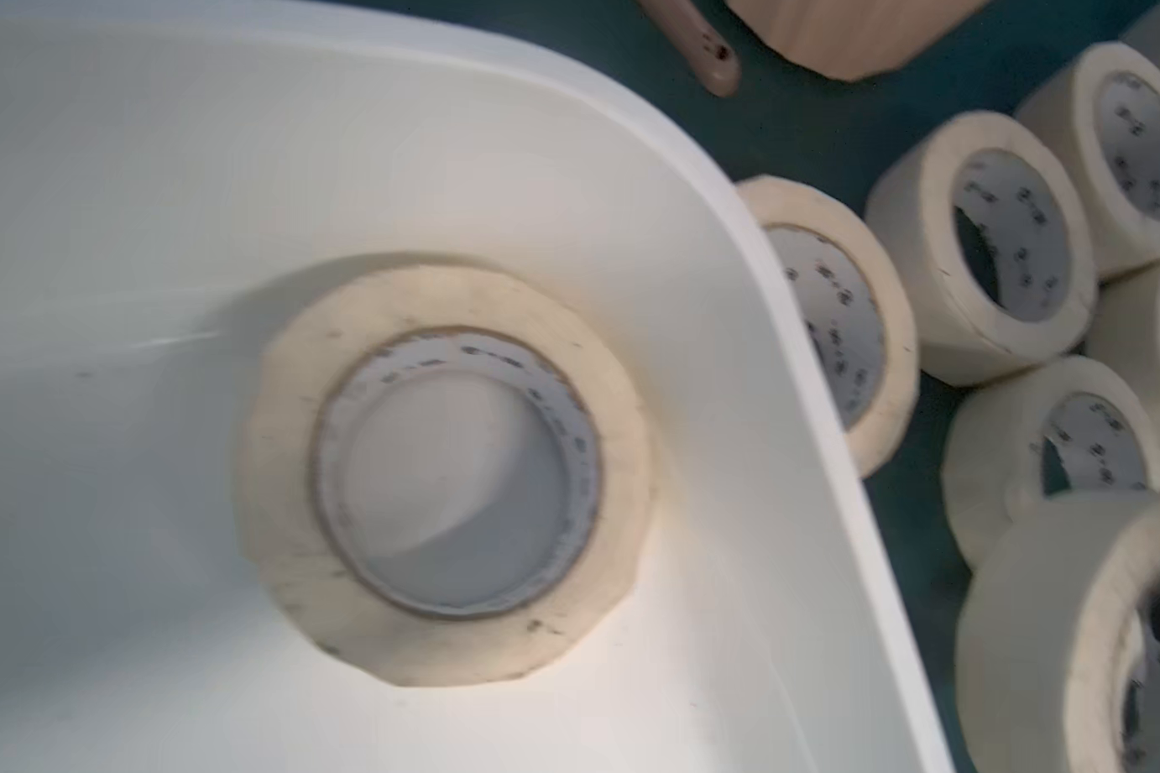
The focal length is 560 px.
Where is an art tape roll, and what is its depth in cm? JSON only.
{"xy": [973, 212], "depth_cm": 29.6}
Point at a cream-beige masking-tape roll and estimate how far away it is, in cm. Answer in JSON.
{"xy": [1107, 111], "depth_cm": 31.2}
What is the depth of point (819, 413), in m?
0.15
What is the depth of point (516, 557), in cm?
19.6
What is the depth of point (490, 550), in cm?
19.4
